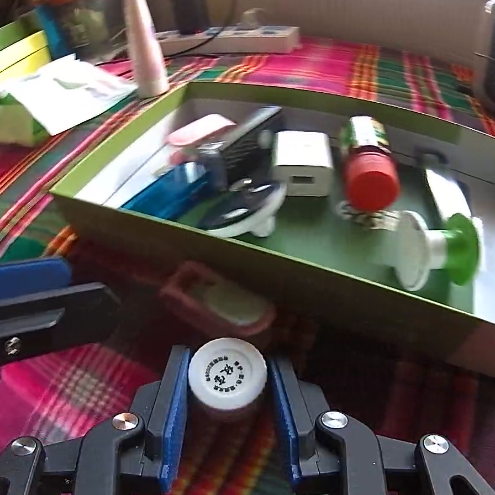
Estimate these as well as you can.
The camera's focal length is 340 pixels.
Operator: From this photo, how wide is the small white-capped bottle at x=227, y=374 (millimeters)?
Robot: ~27 mm.
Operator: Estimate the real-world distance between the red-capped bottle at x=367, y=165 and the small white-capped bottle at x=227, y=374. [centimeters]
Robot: ~11.9 cm.
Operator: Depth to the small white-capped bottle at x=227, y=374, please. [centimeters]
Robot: ~10.9 cm.
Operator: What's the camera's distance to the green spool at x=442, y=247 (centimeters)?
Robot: ~12.1 cm.
